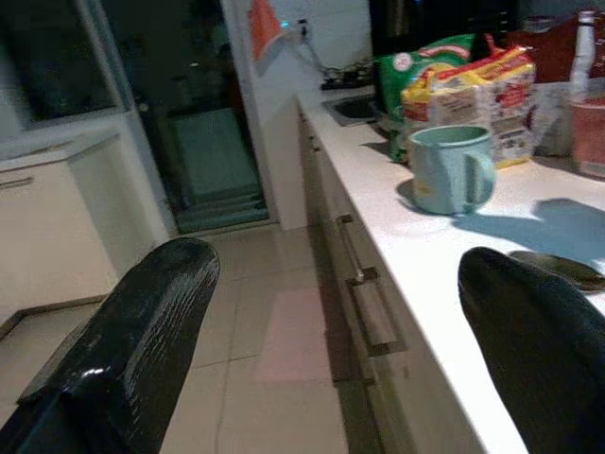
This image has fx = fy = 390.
Prompt: From pixel 519,216, how far is pixel 550,440, in centimeters? Reply in plain English.
Response: Somewhere around 35.9 centimeters.

Prompt: From pixel 563,43, how far is pixel 146,358, in centimeters? Reply in plain English.
Response: Somewhere around 57.2 centimeters.

Prompt: From pixel 550,259, how far is pixel 518,254, in centimeters? Reply in plain English.
Response: Somewhere around 2.3 centimeters.

Prompt: Identify whichever of pixel 146,358 and pixel 518,254 lies farther from the camera. Reply in plain English.
Response: Pixel 518,254 is farther.

Prompt: How far is pixel 563,43 from me, looking through this camera, in centimeters? Reply in plain English.
Response: About 45.6 centimeters.

